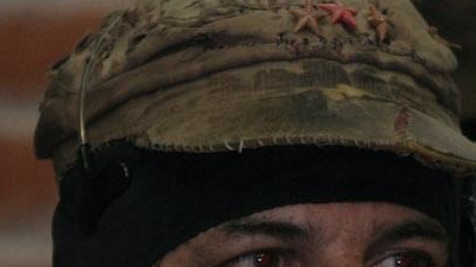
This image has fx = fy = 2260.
depth of the beige cap crown at pixel column 262, row 69	38 in
